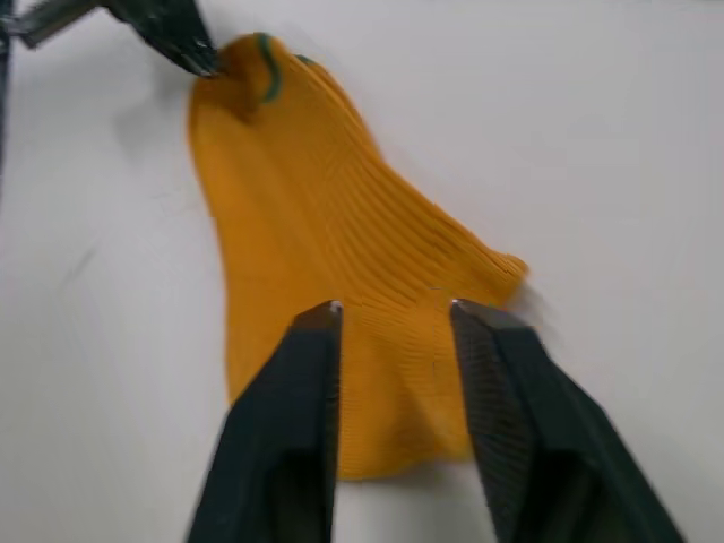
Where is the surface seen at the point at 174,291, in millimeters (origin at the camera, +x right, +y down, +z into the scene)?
(-77, 9, 181)

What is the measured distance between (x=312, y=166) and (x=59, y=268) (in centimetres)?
12.2

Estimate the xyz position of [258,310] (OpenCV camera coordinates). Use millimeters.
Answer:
(-37, 14, 160)

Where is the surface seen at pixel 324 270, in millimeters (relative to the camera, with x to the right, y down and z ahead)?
(-13, 0, 161)

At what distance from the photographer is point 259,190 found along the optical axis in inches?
7.58

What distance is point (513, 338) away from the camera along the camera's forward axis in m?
0.073

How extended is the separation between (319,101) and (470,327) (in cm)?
15.1

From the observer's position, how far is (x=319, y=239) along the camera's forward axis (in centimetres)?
16.9

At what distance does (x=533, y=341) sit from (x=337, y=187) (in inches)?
4.66

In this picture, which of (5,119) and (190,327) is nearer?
(190,327)

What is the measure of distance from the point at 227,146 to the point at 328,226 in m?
0.078

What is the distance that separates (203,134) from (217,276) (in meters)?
0.081

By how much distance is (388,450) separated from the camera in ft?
0.361

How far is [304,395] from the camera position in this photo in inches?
2.53

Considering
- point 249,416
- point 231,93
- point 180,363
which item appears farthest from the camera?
point 231,93

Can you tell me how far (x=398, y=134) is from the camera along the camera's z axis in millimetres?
212

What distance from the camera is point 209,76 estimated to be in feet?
0.670

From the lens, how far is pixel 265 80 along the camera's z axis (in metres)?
0.216

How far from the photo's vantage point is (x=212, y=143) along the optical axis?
0.702 feet

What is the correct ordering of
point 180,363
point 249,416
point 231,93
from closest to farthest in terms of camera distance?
1. point 249,416
2. point 180,363
3. point 231,93

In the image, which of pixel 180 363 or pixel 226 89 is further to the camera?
pixel 226 89

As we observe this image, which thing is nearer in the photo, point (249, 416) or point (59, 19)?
point (249, 416)

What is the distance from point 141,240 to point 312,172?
8.5cm
